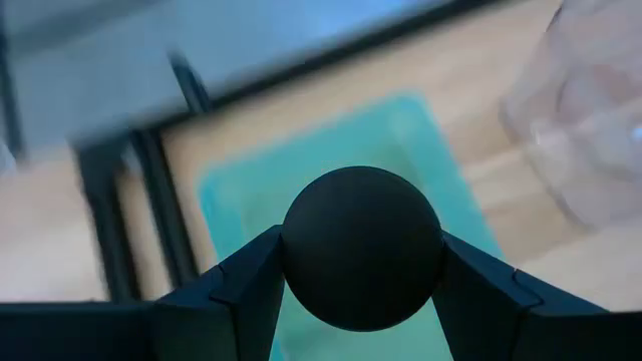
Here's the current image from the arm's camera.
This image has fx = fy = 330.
How far does the round black cap at (362,262) sit from the spot at pixel (520,160)? Answer in cm. A rough figure will do. Return JSON. -> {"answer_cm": 27}
Let me know the depth of the round black cap at (362,262). Answer in cm. A rough figure will do. Return JSON. -> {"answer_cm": 9}
How far back from the lens is the spot at pixel (50,98)? Answer in cm. A rough figure will do. Return JSON. -> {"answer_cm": 129}
How far is the spot at pixel (524,173) away from the spot at pixel (581,281)? Answer in cm. A rough figure will do. Return JSON. -> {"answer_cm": 10}
Give the depth of the spot at pixel (520,160) relative to the camera. Answer in cm. A rough figure will do. Return JSON. -> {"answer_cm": 29}
